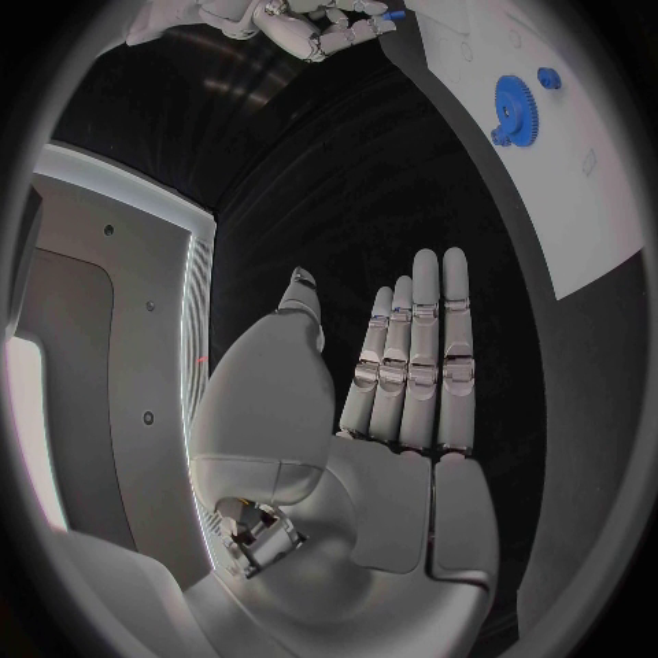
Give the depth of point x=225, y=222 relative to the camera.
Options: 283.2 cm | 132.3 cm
132.3 cm

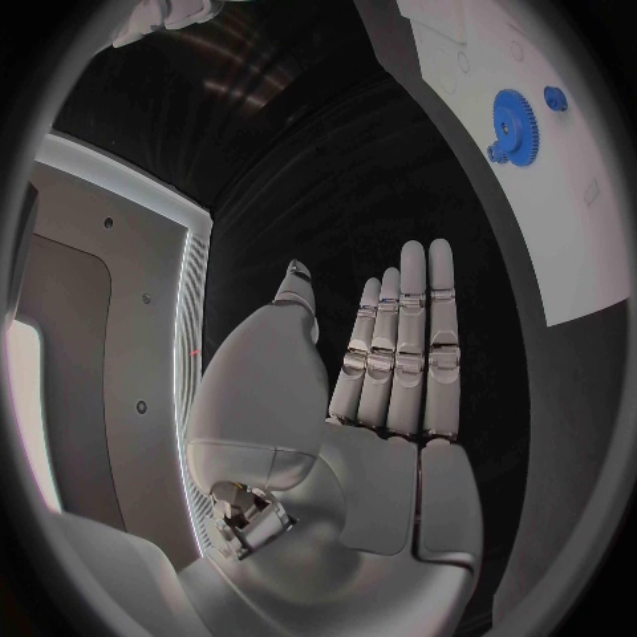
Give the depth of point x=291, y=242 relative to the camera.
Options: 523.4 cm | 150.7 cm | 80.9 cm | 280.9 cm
80.9 cm

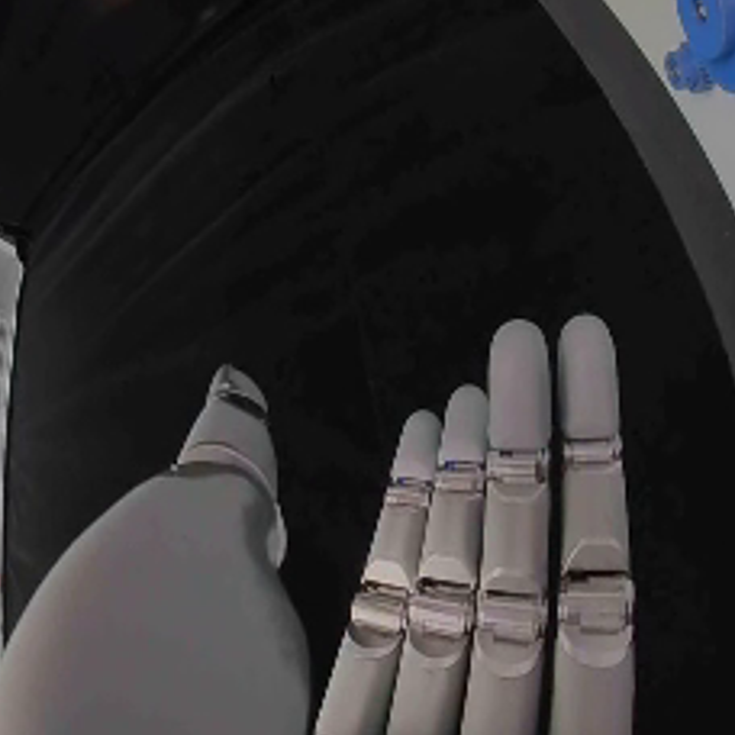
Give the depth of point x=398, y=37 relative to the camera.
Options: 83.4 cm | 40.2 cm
83.4 cm

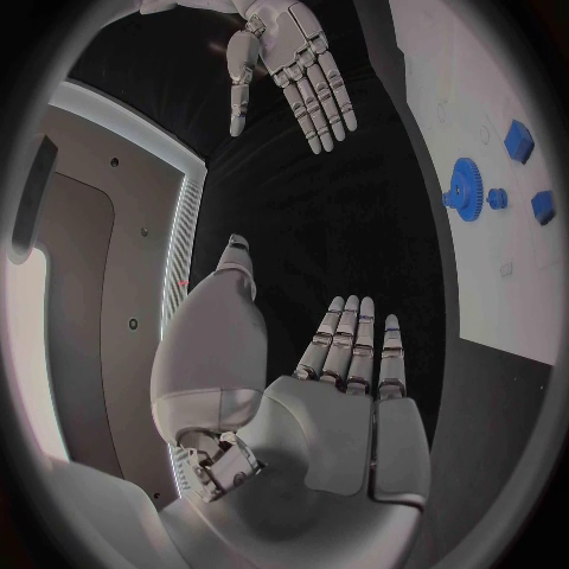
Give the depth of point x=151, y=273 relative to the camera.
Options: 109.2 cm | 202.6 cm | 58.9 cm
109.2 cm

